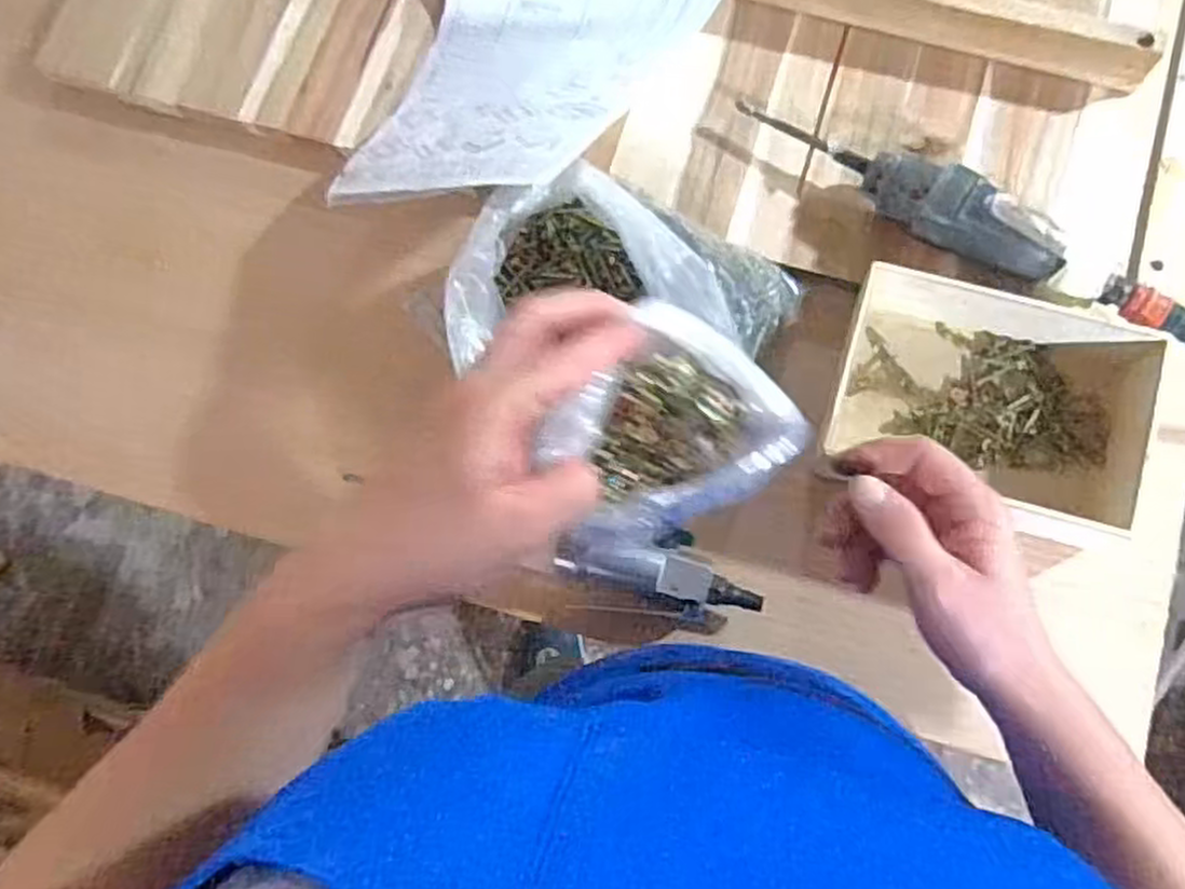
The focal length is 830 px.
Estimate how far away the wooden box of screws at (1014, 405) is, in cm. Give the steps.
Edges: (841, 366), (1150, 444)
Actual span across the view: about 21.2 cm
Span in the image = sqrt((1150 - 841)^2 + (444 - 366)^2) = 319 px
Depth = focal length * actual span / span in the image = 830 * 21.2 / 319 = 55.2 cm
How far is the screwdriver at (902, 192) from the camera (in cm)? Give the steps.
Edges: (738, 101), (1066, 265)
Actual span across the view: about 24.8 cm
Span in the image = sqrt((1066 - 738)^2 + (265 - 101)^2) = 367 px
Depth = focal length * actual span / span in the image = 830 * 24.8 / 367 = 56.1 cm
